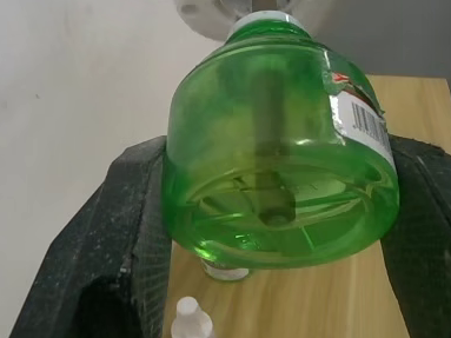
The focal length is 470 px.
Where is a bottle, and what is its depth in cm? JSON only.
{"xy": [282, 179], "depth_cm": 7.5}
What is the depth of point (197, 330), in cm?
29.2
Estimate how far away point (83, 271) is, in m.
0.060
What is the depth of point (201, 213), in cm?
8.0
